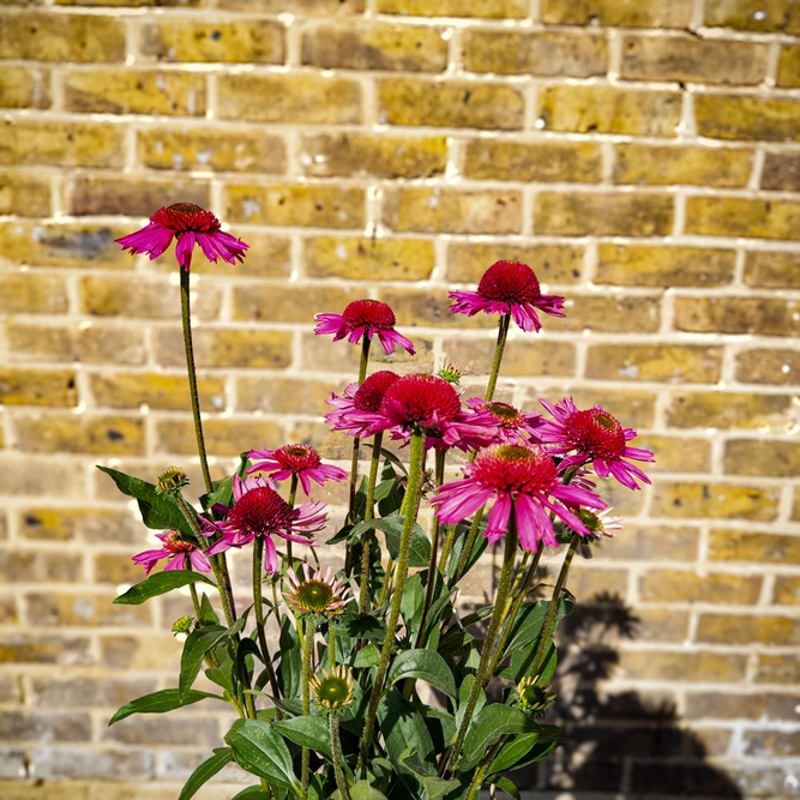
length the pink coneflower at (515, 494) please
[mm]
Answer:
118 millimetres.
Find the depth of the green stem at (400, 585). [mm]
Answer:
785 millimetres.
When you look at this picture and think about how far things are from the camera, which would you say is nearer, the weathered brick at (211, 150) or the pink coneflower at (515, 494)?
Answer:
The pink coneflower.
Give me the width of the green stem at (400, 585), please. [mm]
Answer:
7 millimetres.
